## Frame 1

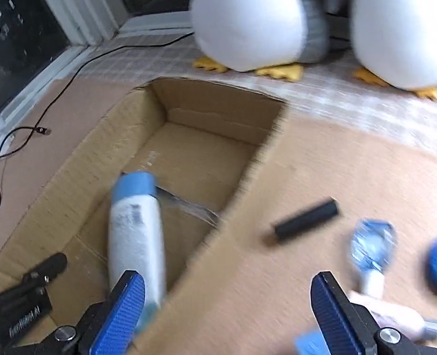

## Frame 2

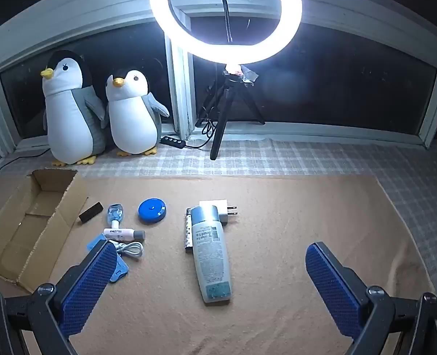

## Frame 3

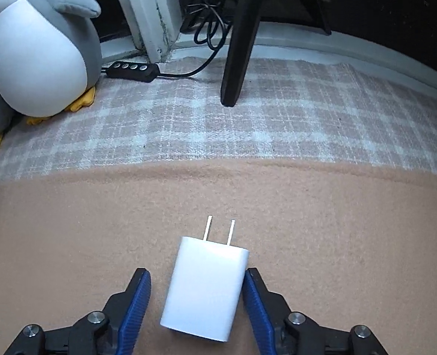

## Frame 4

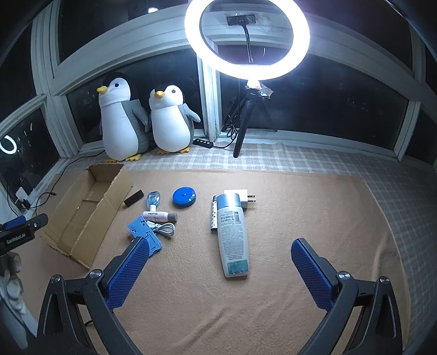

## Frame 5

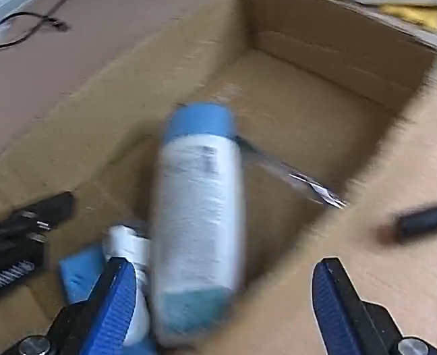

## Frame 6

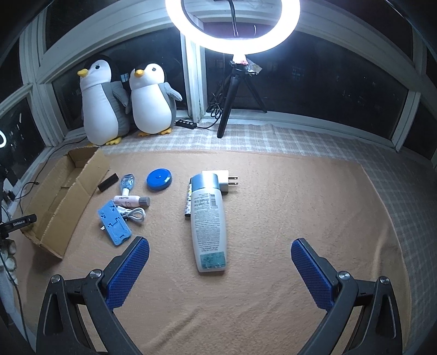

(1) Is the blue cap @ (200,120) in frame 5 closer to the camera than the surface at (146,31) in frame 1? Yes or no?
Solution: yes
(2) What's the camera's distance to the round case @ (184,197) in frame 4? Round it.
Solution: 35 centimetres
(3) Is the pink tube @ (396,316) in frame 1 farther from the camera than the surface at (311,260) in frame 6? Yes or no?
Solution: yes
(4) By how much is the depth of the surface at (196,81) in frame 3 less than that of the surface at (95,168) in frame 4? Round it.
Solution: 18 centimetres
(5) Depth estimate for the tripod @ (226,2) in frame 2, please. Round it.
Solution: 32 centimetres
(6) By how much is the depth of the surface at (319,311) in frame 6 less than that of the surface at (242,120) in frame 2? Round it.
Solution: 46 centimetres
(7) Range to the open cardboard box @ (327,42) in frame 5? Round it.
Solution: 26 centimetres
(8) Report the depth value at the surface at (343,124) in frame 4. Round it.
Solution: 47 centimetres
